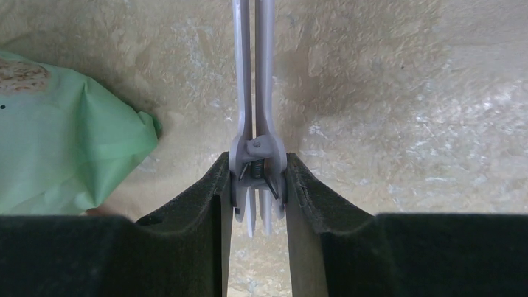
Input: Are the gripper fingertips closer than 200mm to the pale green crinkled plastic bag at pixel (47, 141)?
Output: yes
